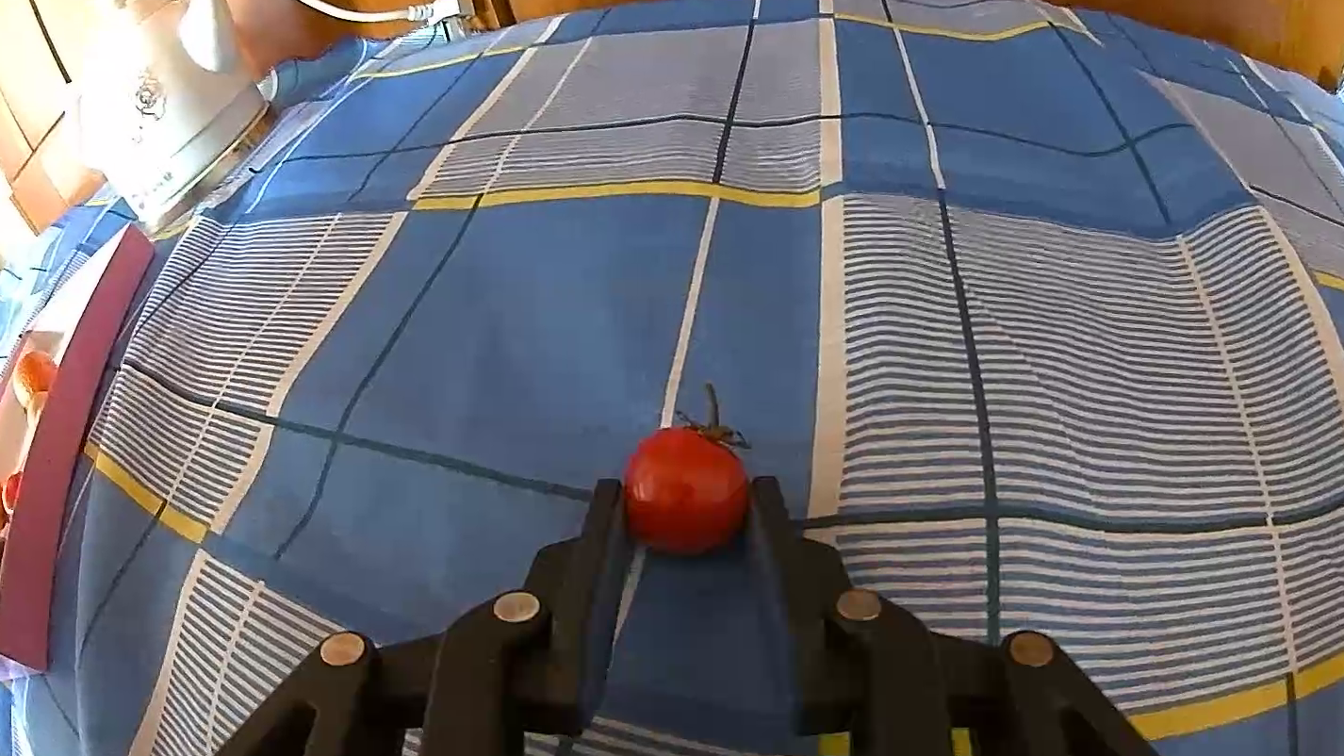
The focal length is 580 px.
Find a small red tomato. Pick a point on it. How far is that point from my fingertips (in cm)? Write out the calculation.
Where the fingertips would meet: at (689, 502), depth ≈ 12.9 cm
Small red tomato: at (684, 477), depth ≈ 11.1 cm
Forward = object depth − fingertip depth = 11.1 − 12.9 = -1.8 cm
Right of the fingertips ≈ -0.1 cm
Down from the fingertips ≈ -1.0 cm
Distance = √(forward² + right² + down²) = √((-1.8)² + (-0.1)² + (-1.0)²) = 2.1 cm
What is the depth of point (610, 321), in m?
0.16
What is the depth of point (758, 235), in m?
0.18
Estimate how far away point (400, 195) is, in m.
0.23
